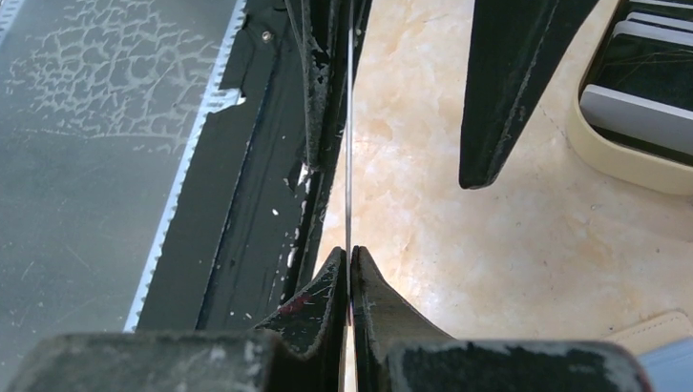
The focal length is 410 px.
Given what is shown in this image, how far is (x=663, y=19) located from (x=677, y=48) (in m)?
0.02

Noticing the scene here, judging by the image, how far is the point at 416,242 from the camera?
0.910ft

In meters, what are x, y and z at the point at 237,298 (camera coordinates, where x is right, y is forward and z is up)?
(-0.080, 0.305, -0.075)

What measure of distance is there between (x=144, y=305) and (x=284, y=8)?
28.8cm

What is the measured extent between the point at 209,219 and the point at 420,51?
0.711 ft

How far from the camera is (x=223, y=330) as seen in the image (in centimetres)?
29.9

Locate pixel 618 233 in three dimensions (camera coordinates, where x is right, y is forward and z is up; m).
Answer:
(0.162, 0.238, -0.022)

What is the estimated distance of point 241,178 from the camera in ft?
1.11

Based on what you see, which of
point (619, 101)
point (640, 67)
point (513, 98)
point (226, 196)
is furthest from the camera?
point (226, 196)

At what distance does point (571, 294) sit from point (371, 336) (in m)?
0.21

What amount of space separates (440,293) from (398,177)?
0.09 meters

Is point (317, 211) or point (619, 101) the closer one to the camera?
point (619, 101)

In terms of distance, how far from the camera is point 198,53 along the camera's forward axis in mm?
407

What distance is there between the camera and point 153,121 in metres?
0.39

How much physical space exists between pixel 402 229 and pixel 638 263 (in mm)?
142

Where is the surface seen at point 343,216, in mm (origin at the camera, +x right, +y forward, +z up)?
(-2, 300, -15)

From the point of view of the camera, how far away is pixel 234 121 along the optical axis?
14.19 inches

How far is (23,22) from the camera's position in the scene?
0.54 meters

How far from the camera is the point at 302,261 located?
11.83 inches

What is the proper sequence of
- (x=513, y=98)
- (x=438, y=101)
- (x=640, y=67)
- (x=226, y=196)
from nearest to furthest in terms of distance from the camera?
(x=513, y=98) → (x=640, y=67) → (x=438, y=101) → (x=226, y=196)

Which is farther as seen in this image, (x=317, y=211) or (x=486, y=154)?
(x=317, y=211)

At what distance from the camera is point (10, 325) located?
362 millimetres

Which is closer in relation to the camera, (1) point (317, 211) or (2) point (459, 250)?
(2) point (459, 250)
